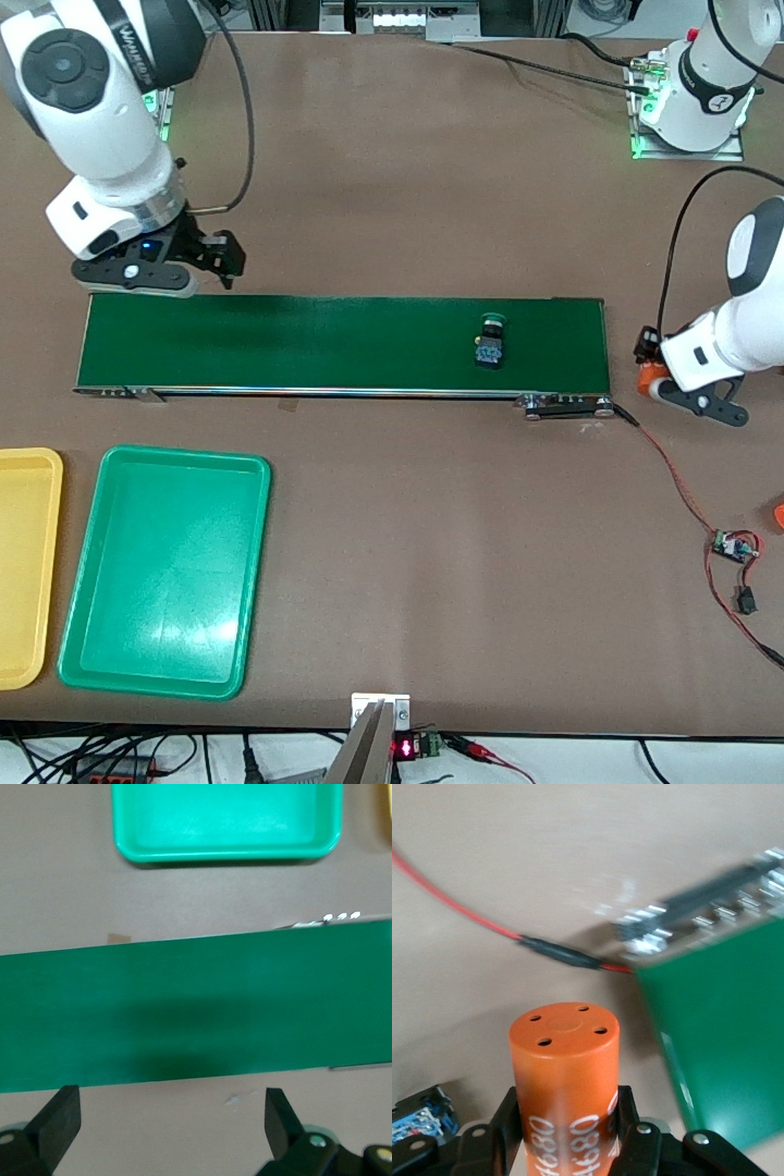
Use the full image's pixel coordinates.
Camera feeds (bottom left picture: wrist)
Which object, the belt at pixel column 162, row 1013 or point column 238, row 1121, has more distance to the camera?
Point column 238, row 1121
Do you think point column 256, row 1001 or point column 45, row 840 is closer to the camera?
Point column 256, row 1001
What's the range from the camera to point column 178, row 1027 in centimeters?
Approx. 32.8 cm
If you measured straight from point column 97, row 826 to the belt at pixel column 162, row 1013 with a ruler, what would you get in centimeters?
Approx. 23.5 cm
